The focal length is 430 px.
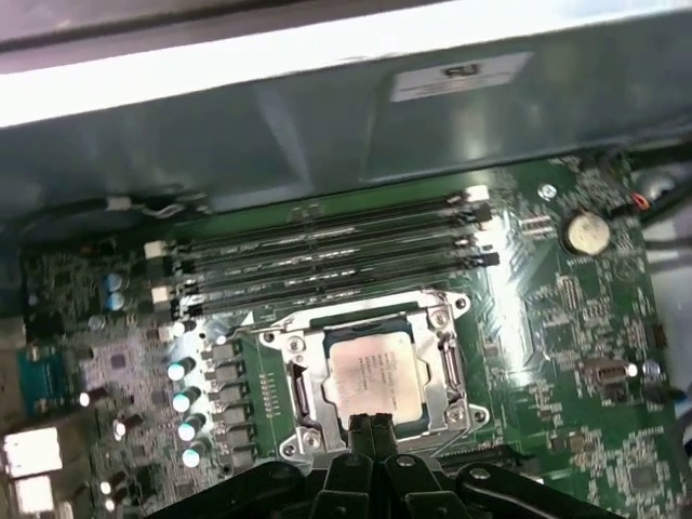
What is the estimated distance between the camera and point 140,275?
8.27 inches

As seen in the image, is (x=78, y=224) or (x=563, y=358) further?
(x=563, y=358)

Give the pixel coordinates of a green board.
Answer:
(562, 325)

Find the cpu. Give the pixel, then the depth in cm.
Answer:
[370,373], 20.1 cm

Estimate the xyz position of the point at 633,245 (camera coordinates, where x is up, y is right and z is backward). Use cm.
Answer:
(1.0, 14.4, -21.1)

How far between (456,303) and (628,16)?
143 millimetres

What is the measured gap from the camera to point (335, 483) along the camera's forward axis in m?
0.098

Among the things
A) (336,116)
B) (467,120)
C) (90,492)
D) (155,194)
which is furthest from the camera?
(90,492)

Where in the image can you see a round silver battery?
[586, 229]

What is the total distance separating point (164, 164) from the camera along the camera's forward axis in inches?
5.25

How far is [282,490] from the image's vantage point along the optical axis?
3.90 inches

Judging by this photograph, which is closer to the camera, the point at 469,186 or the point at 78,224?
the point at 78,224

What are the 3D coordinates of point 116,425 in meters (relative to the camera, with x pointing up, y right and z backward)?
(-0.075, -0.107, -0.199)

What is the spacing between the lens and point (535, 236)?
211 mm

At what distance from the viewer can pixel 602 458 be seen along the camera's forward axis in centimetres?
21.0

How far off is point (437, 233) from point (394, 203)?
0.025 m

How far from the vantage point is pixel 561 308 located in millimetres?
211

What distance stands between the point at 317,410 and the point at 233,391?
0.041 meters

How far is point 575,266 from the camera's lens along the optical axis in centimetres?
21.1

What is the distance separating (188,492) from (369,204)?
0.167 m
